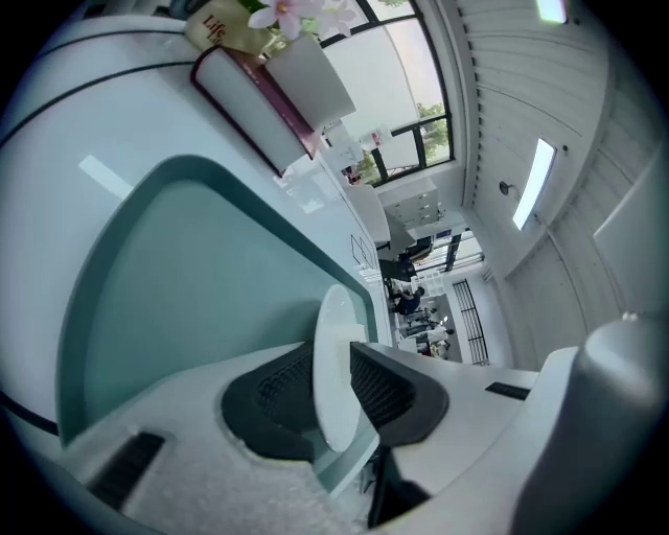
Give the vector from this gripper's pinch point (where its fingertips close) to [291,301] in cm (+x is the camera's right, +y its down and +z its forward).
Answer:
(-4.7, -2.0, 2.6)

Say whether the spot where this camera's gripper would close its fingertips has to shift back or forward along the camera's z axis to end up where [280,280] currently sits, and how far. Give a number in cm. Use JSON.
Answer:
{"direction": "forward", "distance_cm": 2.2}

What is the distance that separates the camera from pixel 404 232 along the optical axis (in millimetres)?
3044

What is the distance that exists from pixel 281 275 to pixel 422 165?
3.707 m

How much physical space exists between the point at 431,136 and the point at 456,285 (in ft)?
14.032

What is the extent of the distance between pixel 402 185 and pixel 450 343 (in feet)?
14.815

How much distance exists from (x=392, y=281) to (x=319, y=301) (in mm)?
3692

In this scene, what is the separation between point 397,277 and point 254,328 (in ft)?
8.959

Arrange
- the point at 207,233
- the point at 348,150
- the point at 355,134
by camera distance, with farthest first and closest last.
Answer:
the point at 355,134 → the point at 348,150 → the point at 207,233

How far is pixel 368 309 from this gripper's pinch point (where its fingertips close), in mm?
213

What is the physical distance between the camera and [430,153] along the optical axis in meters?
2.410

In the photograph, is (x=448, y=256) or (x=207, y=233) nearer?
(x=207, y=233)

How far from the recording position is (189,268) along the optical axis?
6.9 cm

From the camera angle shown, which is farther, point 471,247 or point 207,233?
point 471,247

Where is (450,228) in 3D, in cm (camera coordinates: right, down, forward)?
(308.2, -97.1, 361.4)

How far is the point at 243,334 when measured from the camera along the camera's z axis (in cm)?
8.7

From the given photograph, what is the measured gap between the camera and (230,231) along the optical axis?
98 millimetres

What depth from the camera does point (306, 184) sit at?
0.235 m

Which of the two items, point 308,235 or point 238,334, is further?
point 308,235

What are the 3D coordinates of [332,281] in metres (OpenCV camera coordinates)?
(-0.002, 0.024, 0.217)

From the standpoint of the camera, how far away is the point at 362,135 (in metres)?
1.785

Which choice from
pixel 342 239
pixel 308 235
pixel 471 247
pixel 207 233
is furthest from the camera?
pixel 471 247

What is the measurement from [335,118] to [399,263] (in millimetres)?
2858

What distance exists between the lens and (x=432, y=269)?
4593 mm

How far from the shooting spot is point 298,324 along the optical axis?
0.135 m

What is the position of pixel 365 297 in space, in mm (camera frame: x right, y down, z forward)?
(62, 66, 311)

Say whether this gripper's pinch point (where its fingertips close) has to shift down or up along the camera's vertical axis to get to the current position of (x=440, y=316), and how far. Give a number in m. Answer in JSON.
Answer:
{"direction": "down", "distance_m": 1.532}
